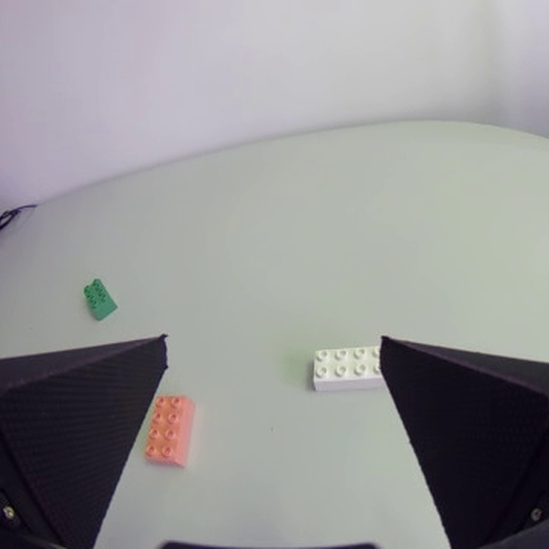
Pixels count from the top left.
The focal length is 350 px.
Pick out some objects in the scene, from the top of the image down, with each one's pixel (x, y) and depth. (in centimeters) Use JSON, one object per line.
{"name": "green toy brick", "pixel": [101, 305], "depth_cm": 40.7}
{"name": "white toy brick", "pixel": [346, 368], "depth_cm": 26.7}
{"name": "orange toy brick", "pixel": [171, 421], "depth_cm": 26.2}

